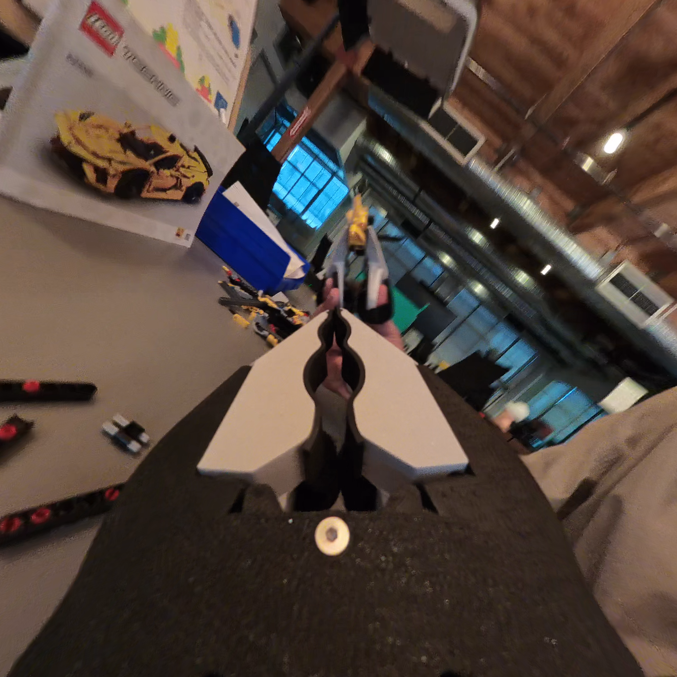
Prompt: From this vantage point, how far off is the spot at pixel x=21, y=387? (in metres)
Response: 0.140 metres

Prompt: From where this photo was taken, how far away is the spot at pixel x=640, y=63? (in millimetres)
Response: 2132 millimetres

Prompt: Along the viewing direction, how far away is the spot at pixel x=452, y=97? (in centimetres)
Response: 367.8 centimetres

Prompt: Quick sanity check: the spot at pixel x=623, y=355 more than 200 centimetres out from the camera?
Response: yes

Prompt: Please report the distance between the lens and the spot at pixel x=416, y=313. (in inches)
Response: 60.6 inches

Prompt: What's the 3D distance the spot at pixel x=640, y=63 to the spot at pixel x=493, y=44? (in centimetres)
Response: 129.7 centimetres

